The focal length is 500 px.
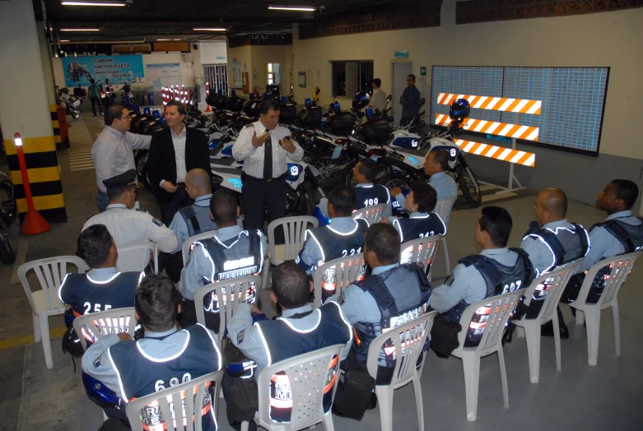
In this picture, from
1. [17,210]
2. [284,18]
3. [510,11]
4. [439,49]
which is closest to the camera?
[17,210]

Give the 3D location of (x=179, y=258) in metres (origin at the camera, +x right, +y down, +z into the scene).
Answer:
(-0.96, 0.29, 3.39)

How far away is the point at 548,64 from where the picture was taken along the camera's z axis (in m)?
6.92

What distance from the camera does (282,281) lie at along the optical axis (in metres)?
2.02

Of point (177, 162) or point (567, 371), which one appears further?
point (177, 162)

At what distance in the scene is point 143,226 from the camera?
124 inches

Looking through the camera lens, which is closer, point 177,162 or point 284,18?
point 177,162

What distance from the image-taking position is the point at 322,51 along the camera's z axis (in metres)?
13.5

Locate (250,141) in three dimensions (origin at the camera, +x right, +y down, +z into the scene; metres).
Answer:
(-0.58, -0.61, 4.11)

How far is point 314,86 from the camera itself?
14.0 metres

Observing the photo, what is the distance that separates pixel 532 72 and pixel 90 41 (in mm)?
19304

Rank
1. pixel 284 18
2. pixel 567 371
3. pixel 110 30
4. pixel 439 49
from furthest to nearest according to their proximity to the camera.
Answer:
pixel 110 30
pixel 284 18
pixel 439 49
pixel 567 371

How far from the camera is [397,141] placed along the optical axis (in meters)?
6.67

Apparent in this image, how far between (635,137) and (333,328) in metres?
5.63

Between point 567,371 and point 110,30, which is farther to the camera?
point 110,30

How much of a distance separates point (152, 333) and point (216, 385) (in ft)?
1.05

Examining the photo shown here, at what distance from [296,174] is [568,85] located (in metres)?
3.99

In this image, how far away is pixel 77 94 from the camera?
64.3ft

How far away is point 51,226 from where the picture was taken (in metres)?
6.11

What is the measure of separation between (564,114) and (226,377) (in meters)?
6.27

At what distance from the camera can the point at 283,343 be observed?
1.91 m

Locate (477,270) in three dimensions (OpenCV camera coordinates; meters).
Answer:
(0.80, 0.28, 2.54)

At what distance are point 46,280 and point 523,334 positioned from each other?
3.19 metres
